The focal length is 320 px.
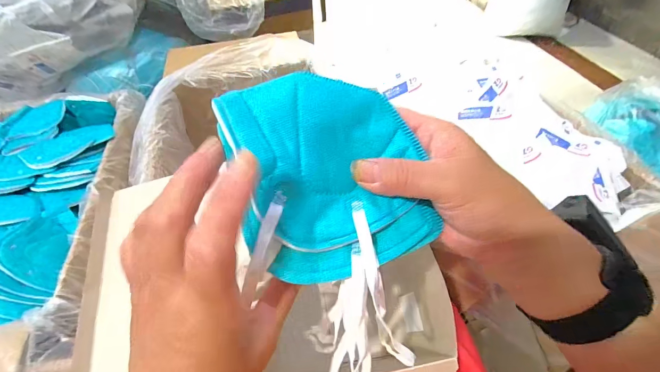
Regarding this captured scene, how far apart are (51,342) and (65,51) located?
904mm

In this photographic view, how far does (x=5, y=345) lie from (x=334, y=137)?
1.844 ft

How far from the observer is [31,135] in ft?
2.431

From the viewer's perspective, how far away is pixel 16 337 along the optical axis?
0.442 metres

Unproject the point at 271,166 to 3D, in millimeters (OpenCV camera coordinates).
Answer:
(-32, -10, 171)

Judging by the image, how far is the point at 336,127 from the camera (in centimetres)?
19.5

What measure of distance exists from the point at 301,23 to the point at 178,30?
48.6 centimetres

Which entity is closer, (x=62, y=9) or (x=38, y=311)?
(x=38, y=311)

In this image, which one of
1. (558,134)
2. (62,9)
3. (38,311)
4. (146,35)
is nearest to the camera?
(38,311)

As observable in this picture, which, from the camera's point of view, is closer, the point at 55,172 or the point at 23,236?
the point at 23,236

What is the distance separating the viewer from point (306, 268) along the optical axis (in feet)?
0.612

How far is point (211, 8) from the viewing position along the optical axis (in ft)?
3.376

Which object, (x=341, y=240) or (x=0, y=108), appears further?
(x=0, y=108)

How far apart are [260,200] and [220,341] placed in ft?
0.233

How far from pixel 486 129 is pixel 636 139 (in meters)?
1.468

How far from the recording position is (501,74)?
0.661 m

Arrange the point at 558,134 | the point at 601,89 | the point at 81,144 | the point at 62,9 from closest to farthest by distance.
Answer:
the point at 558,134, the point at 81,144, the point at 62,9, the point at 601,89

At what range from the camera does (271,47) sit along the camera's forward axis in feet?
2.991

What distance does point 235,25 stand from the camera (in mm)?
1053

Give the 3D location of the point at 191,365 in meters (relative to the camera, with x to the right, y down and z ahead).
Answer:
(-0.065, 0.085, 0.151)

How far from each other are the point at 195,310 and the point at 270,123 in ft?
0.331

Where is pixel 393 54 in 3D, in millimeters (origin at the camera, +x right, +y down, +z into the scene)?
(154, -321, 776)

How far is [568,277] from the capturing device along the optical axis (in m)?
0.204
